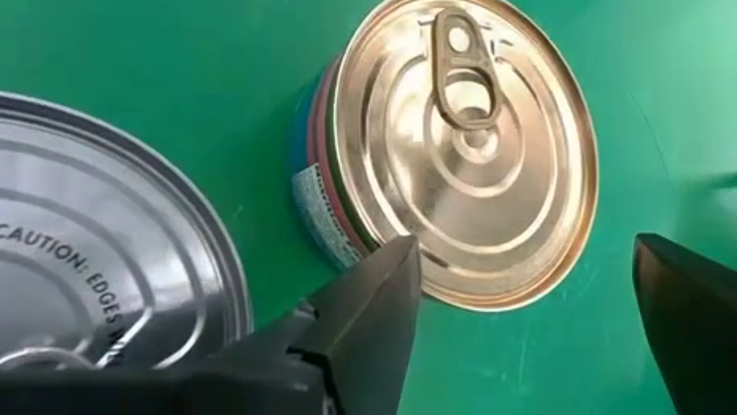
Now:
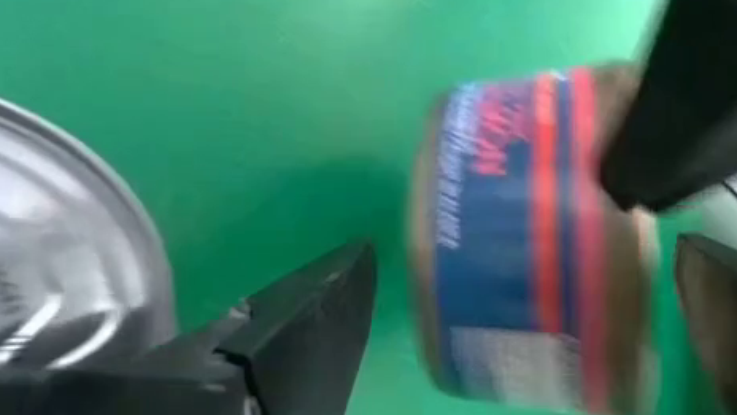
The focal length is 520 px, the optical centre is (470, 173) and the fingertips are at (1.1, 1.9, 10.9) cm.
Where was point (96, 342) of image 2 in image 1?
[188, 346]
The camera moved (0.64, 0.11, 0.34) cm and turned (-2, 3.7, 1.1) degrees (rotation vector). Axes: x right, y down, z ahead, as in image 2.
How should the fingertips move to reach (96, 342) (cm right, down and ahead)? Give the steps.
In image 1: (188, 346)
Lens distortion: small
Without the rotation = (188, 346) rotated by (2, -3.7, -1.1) degrees = (150, 338)
Shift in x = 150 - 96 = 54 px
Pixels from centre = 150 - 470 = -320 px
Depth = (focal length * move right - pixels from centre * move ahead) / shift = (520 * 0.64 - (-320) * 0.34) / 54 = (332.8 - (-108.8)) / 54 = 441.6 / 54 = 8.2 cm
Right of the camera = (x - centre x) * depth / focal length = (96 - 470) * 8.2 / 520 = -5.9 cm
Down from the camera = (y - centre y) * depth / focal length = (342 - 173) * 8.2 / 520 = 2.7 cm
Offset = (right, down, depth) - fingertips = (-5.9, 2.7, 8.2) - (1.1, 1.9, 10.9) = (-7.0, 0.8, -2.7) cm
Would closing now pinch that exact spot? no
